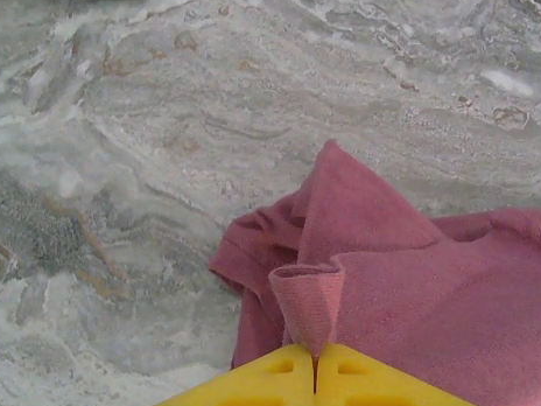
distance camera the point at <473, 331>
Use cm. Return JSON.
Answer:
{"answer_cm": 19.8}
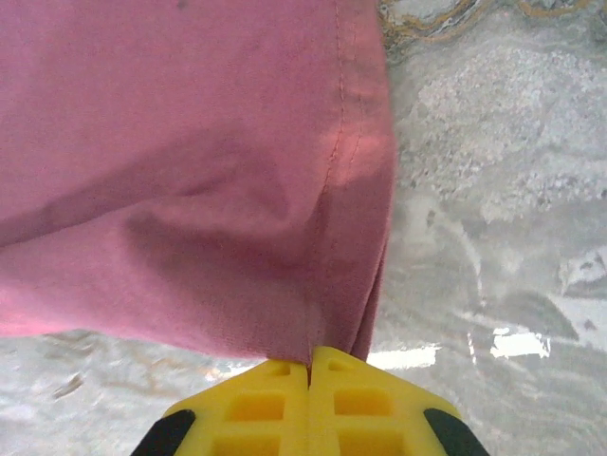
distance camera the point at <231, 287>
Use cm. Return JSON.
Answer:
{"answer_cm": 12.9}
